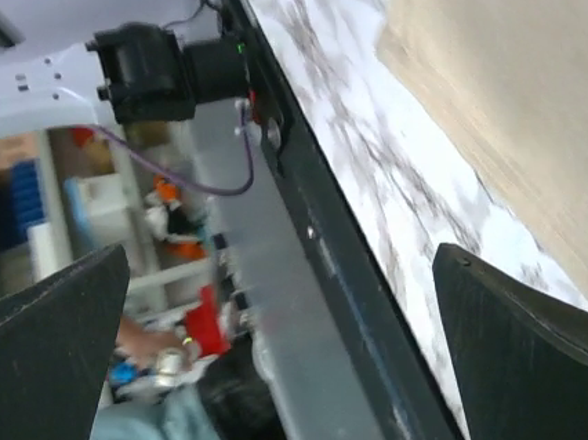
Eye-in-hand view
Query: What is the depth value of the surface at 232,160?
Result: 77.1cm
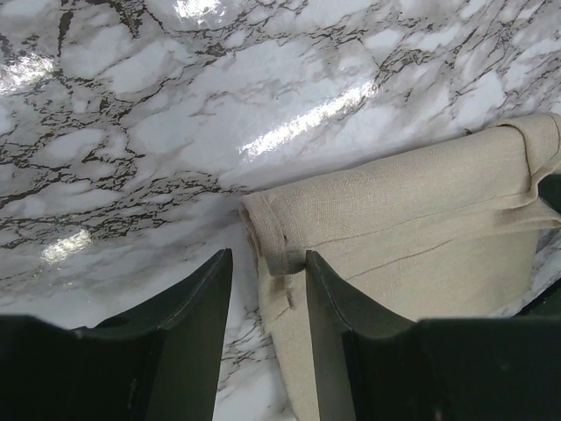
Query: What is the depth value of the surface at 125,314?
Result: 8.0cm
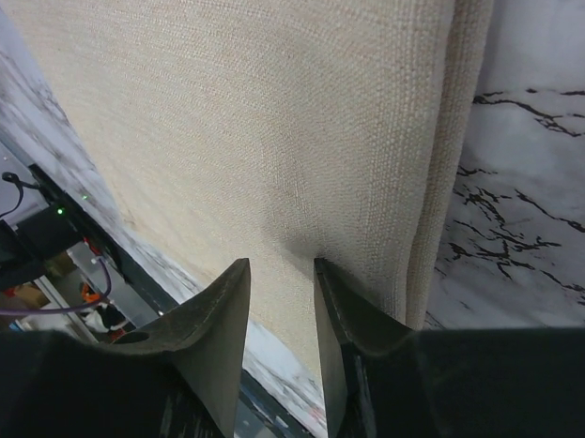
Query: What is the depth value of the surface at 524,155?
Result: 7.4cm
